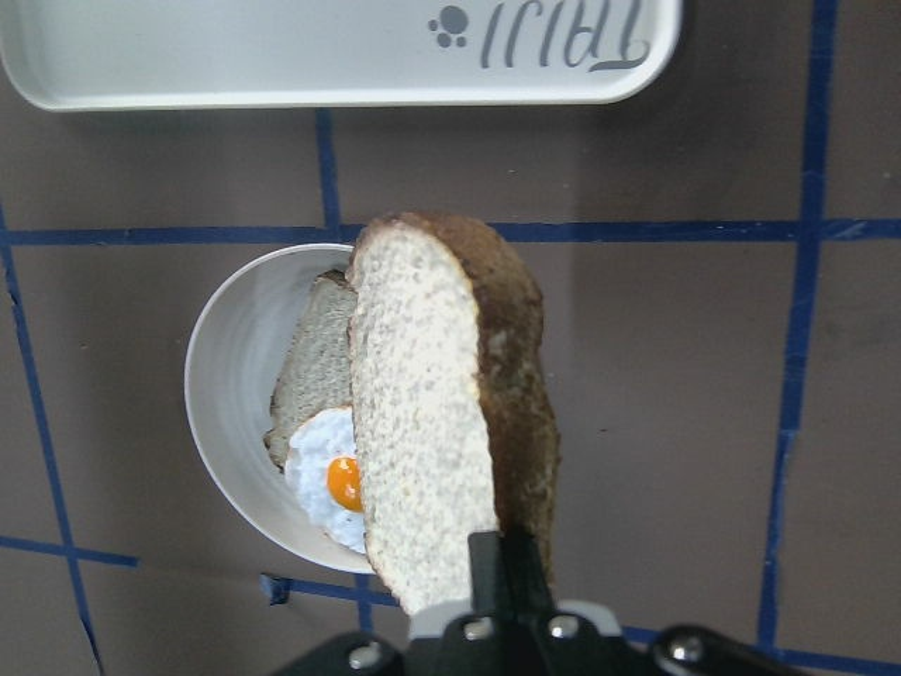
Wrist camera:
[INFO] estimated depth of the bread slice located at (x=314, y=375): 0.375 metres
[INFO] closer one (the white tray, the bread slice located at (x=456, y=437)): the bread slice
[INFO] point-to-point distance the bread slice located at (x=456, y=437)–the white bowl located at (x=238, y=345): 0.271 metres
